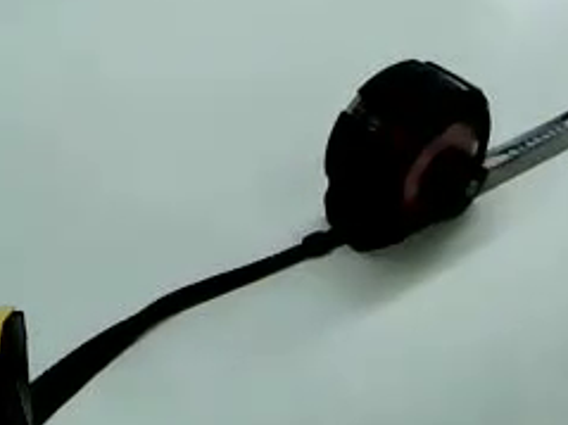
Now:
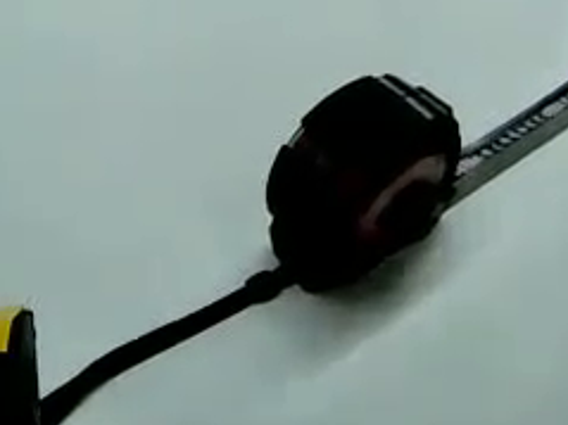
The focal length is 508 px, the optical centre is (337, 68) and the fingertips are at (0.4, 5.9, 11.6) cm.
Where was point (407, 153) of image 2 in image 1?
[445, 119]
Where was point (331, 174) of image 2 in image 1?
[382, 134]
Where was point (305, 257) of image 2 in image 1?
[355, 216]
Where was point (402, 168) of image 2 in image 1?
[441, 129]
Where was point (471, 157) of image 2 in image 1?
[500, 155]
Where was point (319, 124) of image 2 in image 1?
[371, 95]
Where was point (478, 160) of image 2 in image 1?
[506, 157]
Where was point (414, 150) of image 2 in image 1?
[451, 117]
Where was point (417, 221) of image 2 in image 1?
[452, 195]
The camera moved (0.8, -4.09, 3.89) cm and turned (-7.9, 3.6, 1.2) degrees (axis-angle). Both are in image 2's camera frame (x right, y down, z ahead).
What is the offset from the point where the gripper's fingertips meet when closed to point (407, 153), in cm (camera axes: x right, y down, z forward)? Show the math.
In image 1: (445, 119)
Lens distortion: small
Corrected for the turn = (445, 119) rotated by (7.9, -3.6, -1.2) degrees = (412, 47)
Disparity in y = 47 − 153 = -106 px
Pixels from centre = 47 − 68 = -21 px
Depth = (focal length × move down − pixels from centre × move ahead) / disparity = (508 × (-4.09) − (-21) × 3.89) / (-106) = (-2077.72 − (-81.69)) / (-106) = -1996.03 / (-106) = 18.8 cm
Right of the camera = (x − centre x) × depth / focal length = (407 − 337) × 18.8 / 508 = 2.6 cm
Down from the camera = (y − centre y) × depth / focal length = (153 − 68) × 18.8 / 508 = 3.1 cm
From the fingertips = (right, down, depth) − fingertips = (2.6, 3.1, 18.8) − (0.4, 5.9, 11.6) = (2.2, -2.8, 7.2) cm
Between the fingers? no
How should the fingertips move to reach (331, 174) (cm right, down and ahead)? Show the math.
In image 1: (382, 134)
Lens distortion: small
Corrected for the turn = (382, 134) rotated by (7.9, -3.6, -1.2) degrees = (350, 63)
Disparity in y = 63 − 174 = -111 px
Pixels from centre = 63 − 68 = -5 px
Depth = (focal length × move down − pixels from centre × move ahead) / disparity = (508 × (-4.09) − (-5) × 3.89) / (-111) = (-2077.72 − (-19.45)) / (-111) = -2058.27 / (-111) = 18.5 cm
Right of the camera = (x − centre x) × depth / focal length = (331 − 337) × 18.5 / 508 = -0.2 cm
Down from the camera = (y − centre y) × depth / focal length = (174 − 68) × 18.5 / 508 = 3.9 cm
From the fingertips = (right, down, depth) − fingertips = (-0.2, 3.9, 18.5) − (0.4, 5.9, 11.6) = (-0.6, -2.0, 6.9) cm
Between the fingers? no
